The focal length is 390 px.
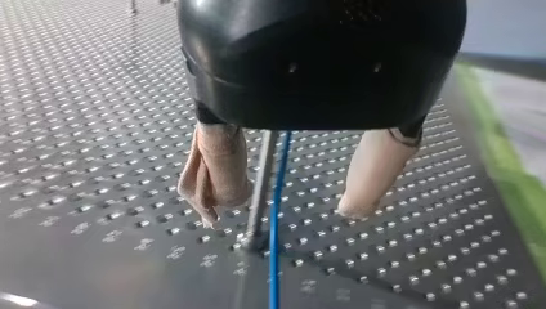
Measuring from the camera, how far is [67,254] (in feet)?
0.720

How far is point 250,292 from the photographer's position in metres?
0.217

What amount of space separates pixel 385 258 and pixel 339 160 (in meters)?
0.123

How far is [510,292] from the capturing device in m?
0.249

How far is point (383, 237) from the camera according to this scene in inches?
10.82

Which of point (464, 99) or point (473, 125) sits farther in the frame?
point (464, 99)

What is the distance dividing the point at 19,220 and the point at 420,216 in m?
0.273

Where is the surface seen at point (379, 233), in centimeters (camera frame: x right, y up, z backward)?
(7.3, -4.8, -28.2)

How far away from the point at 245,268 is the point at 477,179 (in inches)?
9.84

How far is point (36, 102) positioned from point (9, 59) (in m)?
0.121

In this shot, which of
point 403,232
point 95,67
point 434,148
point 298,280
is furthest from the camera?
point 95,67

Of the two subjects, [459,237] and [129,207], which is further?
[459,237]

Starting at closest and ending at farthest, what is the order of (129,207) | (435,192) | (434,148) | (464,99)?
1. (129,207)
2. (435,192)
3. (434,148)
4. (464,99)

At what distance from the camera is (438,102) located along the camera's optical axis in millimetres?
530

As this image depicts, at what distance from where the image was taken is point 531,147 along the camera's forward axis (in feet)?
1.500

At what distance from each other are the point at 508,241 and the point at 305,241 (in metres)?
0.157

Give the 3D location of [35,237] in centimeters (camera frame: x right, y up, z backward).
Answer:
(-13.9, -4.1, -22.6)

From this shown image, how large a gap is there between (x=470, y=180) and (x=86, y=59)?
441mm

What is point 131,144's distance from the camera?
0.325m

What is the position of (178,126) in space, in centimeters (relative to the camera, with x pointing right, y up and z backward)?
(-9.3, 3.7, -36.6)

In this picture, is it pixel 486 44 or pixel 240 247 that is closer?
pixel 240 247

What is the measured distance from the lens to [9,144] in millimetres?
299

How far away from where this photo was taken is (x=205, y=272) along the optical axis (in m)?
0.224
